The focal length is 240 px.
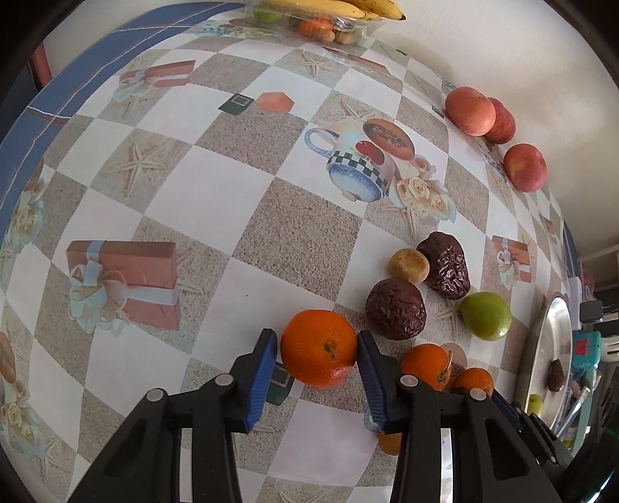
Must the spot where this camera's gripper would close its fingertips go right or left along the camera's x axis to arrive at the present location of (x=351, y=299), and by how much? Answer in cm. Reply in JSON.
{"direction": "right", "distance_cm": 2.3}

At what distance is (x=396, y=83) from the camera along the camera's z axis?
21.2 cm

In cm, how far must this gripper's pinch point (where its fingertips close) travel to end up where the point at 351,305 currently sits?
3.1

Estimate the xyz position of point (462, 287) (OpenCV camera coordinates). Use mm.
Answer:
(108, 11, 148)

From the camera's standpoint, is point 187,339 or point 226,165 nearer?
point 187,339

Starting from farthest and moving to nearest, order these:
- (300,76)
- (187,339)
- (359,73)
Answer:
(359,73)
(300,76)
(187,339)

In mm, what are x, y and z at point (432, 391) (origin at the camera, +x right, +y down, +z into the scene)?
(41, 41, 66)

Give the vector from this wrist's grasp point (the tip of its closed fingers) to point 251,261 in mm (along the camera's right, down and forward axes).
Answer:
(-35, -41, 2)

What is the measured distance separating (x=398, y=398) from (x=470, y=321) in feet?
0.412

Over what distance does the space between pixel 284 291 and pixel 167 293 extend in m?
0.068

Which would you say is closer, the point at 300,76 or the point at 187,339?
the point at 187,339

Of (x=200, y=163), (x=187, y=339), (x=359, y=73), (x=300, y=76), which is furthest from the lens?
(x=359, y=73)

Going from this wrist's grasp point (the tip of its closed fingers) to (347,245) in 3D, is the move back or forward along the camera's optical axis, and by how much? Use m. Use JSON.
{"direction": "forward", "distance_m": 0.021}

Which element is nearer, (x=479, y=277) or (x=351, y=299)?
(x=351, y=299)

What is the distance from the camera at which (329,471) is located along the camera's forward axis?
0.118 meters

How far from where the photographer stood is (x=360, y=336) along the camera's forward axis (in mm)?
112

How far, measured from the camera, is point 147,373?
10.3 cm

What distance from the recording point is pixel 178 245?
4.82 inches

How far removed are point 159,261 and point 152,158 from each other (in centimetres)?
7.9

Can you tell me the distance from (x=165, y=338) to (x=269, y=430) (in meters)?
0.080

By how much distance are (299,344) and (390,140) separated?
0.185 metres

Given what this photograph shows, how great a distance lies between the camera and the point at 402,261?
0.455ft

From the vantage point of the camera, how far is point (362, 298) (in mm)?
147

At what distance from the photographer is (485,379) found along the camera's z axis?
13.4 cm

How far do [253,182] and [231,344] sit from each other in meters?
0.100

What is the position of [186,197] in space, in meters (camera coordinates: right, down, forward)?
(-0.080, -0.047, 0.129)

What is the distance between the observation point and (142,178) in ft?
0.398
